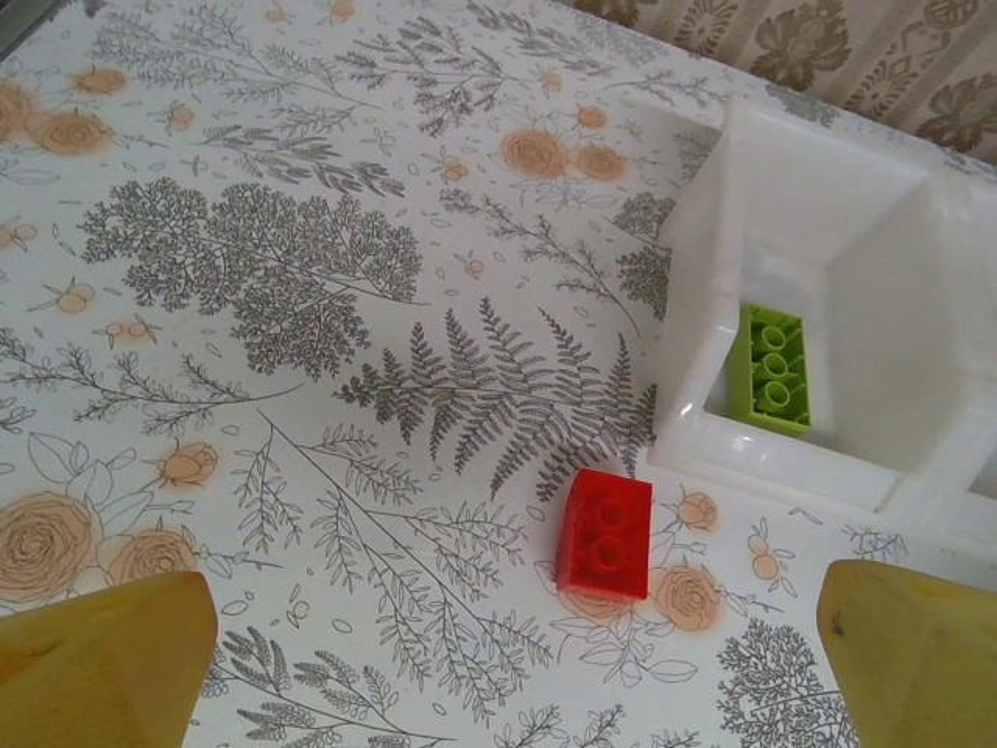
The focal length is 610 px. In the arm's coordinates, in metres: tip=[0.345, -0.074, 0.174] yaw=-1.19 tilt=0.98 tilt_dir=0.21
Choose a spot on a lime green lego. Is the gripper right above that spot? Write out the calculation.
Lime green lego: at (767, 365)
Where the gripper would land: (413, 662)
Gap right in the image ≈ 0.166 m
Gap up in the image ≈ 0.136 m
Image right, in the arm's axes = (cos(yaw), sin(yaw)) = (cos(-1.19), sin(-1.19)) = (0.372, -0.928)
Image up, in the arm's axes = (-sin(yaw), cos(yaw)) = (0.928, 0.372)
Move = gap right × image right + gap up × image up = 0.166 × (0.372, -0.928) + 0.136 × (0.928, 0.372) = (0.188, -0.103) m
New position = tip + move = (0.345, -0.074) + (0.188, -0.103) = (0.533, -0.177) m
Length of the move = √(0.188² + (-0.103)²) = 0.214 m
Lined up (within 0.02 m)? 0.214 ≥ 0.02, so no
